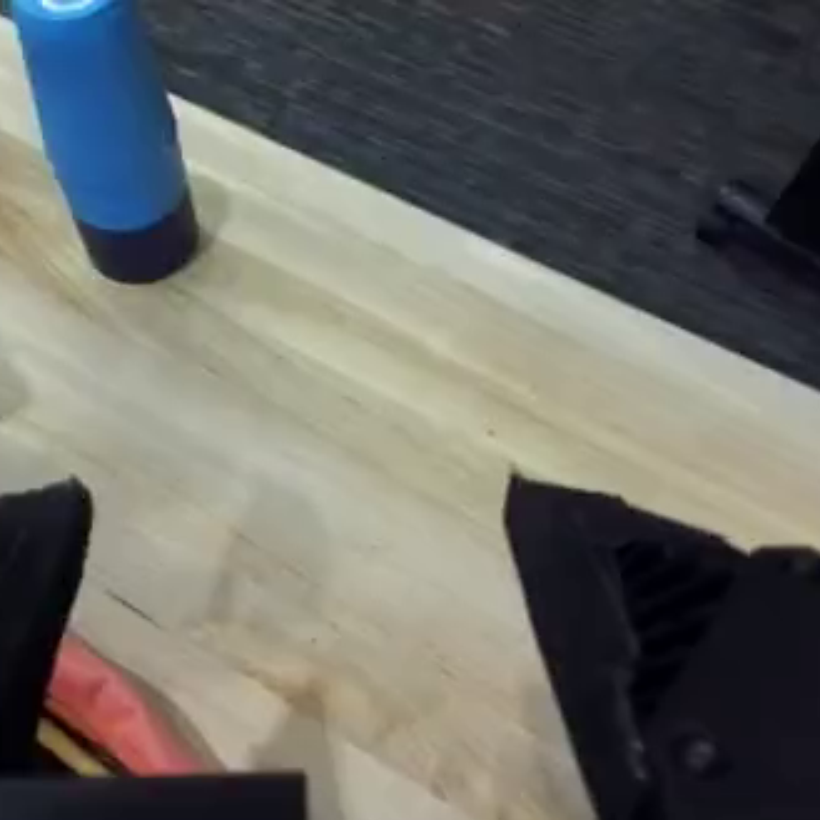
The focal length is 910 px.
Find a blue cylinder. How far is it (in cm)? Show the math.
Pixel: (108, 123)
Edge pixels: (45, 150), (173, 117)
Size in the image = √((173 - 45)² + (150 - 117)²) = 132 px
Physical size ≈ 7.2 cm
Depth = focal length × physical size / size in the image = 910 × 7.2 / 132 = 49.6 cm
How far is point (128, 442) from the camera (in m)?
0.541
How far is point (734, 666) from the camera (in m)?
0.120
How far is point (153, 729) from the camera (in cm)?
40.5
